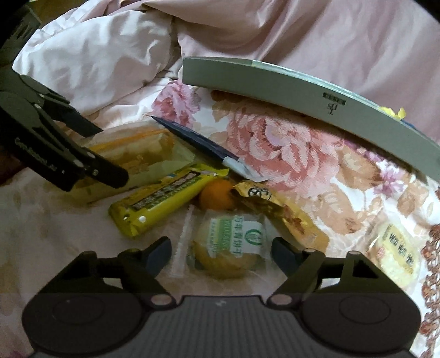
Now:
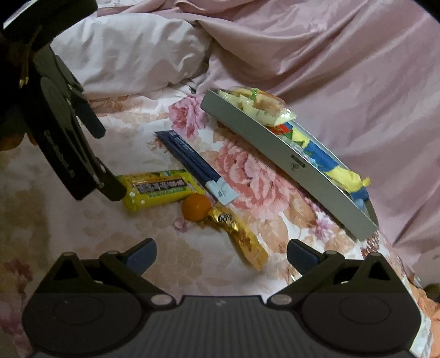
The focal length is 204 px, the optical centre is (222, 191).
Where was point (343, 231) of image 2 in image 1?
[413, 177]
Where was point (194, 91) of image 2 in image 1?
[175, 79]
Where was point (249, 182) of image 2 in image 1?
[279, 153]
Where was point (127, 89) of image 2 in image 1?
[94, 104]
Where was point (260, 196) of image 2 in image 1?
[299, 167]
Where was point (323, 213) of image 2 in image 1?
[385, 162]
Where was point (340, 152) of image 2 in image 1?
[360, 90]
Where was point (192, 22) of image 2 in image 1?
[141, 8]
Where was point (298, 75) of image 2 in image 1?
[281, 21]
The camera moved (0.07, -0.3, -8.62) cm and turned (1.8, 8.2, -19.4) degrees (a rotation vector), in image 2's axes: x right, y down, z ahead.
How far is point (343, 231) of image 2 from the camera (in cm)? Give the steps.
In image 1: (413, 177)
Lens distortion: too large to triangulate
Depth by eye ≈ 27.1 cm
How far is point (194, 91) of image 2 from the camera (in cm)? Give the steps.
In image 1: (175, 79)
Lens distortion: too large to triangulate
Depth by eye ≈ 47.2 cm
